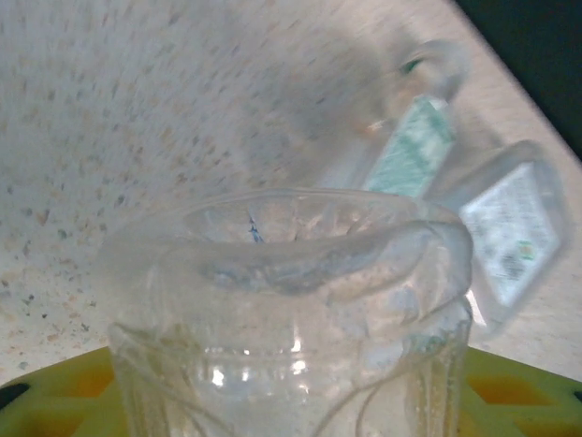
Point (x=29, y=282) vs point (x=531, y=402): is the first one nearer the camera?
no

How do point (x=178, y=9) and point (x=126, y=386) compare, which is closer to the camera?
The closer one is point (x=126, y=386).

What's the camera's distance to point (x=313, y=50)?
About 22.5 centimeters.

